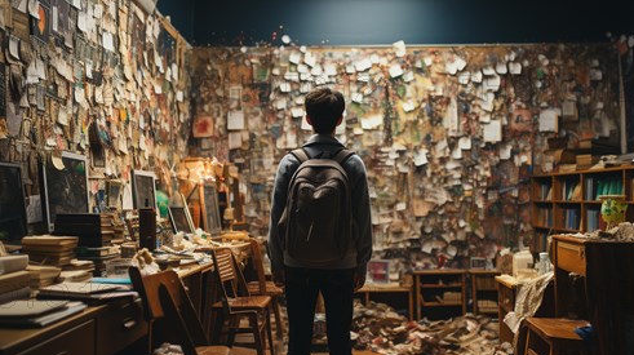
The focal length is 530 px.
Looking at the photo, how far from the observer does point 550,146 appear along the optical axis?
18.2 ft

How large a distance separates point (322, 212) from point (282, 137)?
12.0ft

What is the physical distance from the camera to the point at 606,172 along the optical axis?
466cm

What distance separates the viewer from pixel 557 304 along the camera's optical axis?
10.2 ft

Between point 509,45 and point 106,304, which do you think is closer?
point 106,304

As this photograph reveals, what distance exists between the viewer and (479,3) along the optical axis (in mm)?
5843

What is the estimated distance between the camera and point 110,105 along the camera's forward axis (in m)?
3.60

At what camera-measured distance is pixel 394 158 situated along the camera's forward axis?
18.6ft

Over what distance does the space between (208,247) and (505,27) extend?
4.13 metres

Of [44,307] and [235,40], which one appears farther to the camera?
[235,40]

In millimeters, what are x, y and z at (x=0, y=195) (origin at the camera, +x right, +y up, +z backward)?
(-1379, -79, -2322)

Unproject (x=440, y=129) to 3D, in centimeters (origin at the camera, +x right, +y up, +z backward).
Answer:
(133, 51, -566)

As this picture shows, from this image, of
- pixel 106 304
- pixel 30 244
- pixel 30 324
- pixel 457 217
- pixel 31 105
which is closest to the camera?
pixel 30 324

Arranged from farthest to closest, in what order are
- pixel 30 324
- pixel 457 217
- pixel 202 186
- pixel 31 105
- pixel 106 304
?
pixel 457 217 > pixel 202 186 > pixel 31 105 > pixel 106 304 > pixel 30 324

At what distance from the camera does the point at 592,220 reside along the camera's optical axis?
4.71 m

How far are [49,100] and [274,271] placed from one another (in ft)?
5.19

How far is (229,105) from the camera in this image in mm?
5740

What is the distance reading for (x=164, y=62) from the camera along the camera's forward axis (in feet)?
15.9

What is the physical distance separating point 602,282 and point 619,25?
4195mm

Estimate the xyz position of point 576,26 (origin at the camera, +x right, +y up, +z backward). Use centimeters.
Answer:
(284, 165, -576)

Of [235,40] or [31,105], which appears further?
[235,40]

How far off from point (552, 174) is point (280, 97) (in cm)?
290

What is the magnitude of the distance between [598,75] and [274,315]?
13.8 ft
